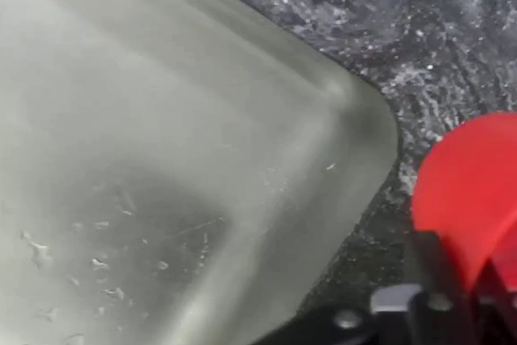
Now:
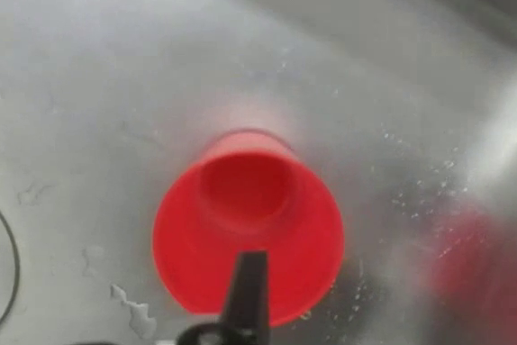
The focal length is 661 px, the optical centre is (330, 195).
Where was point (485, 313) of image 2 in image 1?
[278, 277]
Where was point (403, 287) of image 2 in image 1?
[236, 254]
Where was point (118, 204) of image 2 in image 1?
[30, 172]
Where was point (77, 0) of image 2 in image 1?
[8, 29]
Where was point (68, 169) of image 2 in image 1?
out of view
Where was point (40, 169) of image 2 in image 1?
out of view
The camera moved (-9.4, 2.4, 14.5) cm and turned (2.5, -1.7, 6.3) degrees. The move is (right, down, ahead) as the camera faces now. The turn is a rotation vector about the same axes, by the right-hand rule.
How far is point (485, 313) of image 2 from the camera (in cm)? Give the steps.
Match in image 1: (278, 277)
Lens distortion: small
With the camera's turn undone = (278, 277) rotated by (-2.5, 1.7, -6.3) degrees = (308, 310)
Shift in x = 308 - 485 = -177 px
Pixels from centre = 308 - 330 = -22 px
Depth = (focal length * move right - pixels from centre * move ahead) / shift = (661 * (-9.4) - (-22) * 14.5) / (-177) = (-6213.4 - (-319)) / (-177) = -5894.4 / (-177) = 33.3 cm
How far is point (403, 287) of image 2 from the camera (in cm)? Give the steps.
Match in image 1: (236, 254)
Lens distortion: small
With the camera's turn undone = (236, 254) rotated by (-2.5, 1.7, -6.3) degrees = (264, 292)
Shift in x = 264 - 403 = -139 px
Pixels from centre = 264 - 330 = -66 px
Depth = (focal length * move right - pixels from centre * move ahead) / shift = (661 * (-9.4) - (-66) * 14.5) / (-139) = (-6213.4 - (-957)) / (-139) = -5256.4 / (-139) = 37.8 cm
